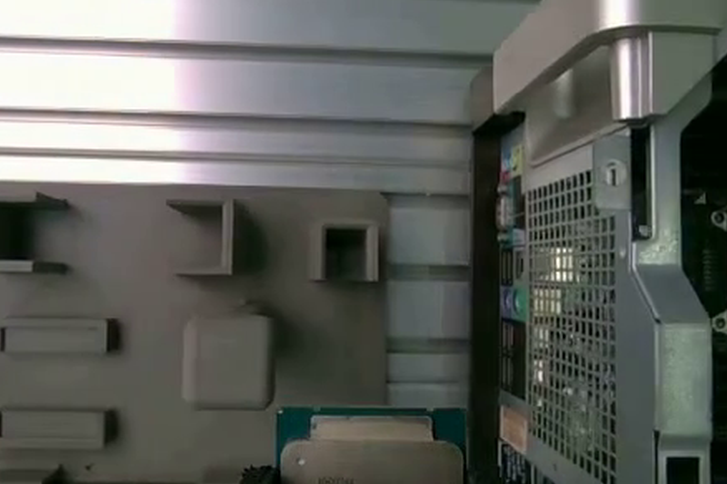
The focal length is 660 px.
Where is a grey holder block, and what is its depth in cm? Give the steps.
Pixel: (342, 254)
Opposite edges: (309, 251), (379, 251)
Apparent size = 379 - 309 = 70 px
True size ~ 3.3 cm
Depth = focal length * true size / apparent size = 660 * 3.3 / 70 = 31.1 cm
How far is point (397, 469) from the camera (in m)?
0.15
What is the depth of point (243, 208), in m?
0.35
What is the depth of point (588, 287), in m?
0.24
